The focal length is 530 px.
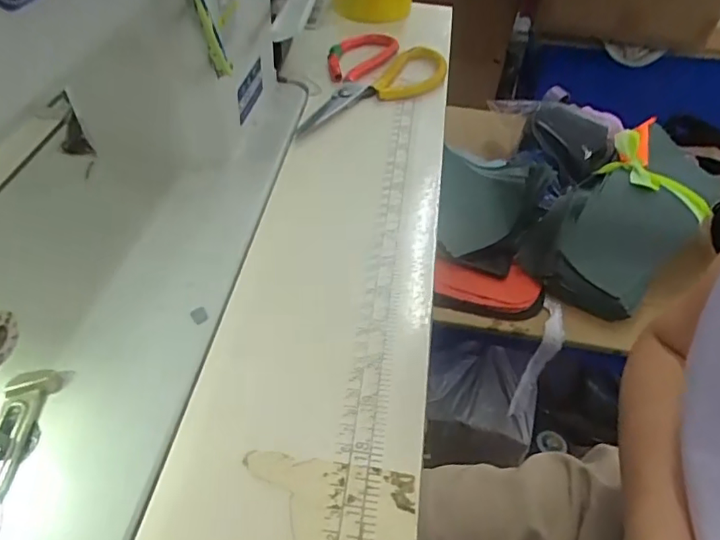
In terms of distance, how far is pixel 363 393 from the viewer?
11.23 inches

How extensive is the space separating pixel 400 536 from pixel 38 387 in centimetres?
19.1

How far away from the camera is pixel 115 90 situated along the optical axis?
333 mm

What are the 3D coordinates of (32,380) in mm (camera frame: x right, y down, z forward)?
(-163, 55, 266)

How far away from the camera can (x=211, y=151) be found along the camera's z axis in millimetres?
393

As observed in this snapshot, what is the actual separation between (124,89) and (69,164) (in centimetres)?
9.2

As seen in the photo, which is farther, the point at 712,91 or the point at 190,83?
the point at 712,91

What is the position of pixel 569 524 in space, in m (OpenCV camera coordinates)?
(0.155, 0.189, 0.395)

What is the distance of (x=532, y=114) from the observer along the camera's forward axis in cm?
73.2

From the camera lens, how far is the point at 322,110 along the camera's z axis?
455mm

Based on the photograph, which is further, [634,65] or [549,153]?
[634,65]

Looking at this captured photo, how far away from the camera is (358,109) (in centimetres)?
47.2

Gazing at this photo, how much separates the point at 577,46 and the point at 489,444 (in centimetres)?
92.6

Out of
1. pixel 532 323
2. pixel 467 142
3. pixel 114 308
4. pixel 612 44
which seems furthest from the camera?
pixel 612 44

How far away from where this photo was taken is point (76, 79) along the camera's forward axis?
1.067 ft

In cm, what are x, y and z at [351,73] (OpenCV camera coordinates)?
(-0.8, -18.6, 50.4)

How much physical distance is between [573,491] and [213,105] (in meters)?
0.388

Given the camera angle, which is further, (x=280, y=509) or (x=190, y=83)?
(x=190, y=83)

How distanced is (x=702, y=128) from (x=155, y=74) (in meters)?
0.830

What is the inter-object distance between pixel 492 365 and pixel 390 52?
511 millimetres

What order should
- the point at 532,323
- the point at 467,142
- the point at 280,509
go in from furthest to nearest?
the point at 467,142 → the point at 532,323 → the point at 280,509

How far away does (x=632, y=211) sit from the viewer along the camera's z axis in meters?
0.641

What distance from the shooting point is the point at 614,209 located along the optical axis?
0.642 m
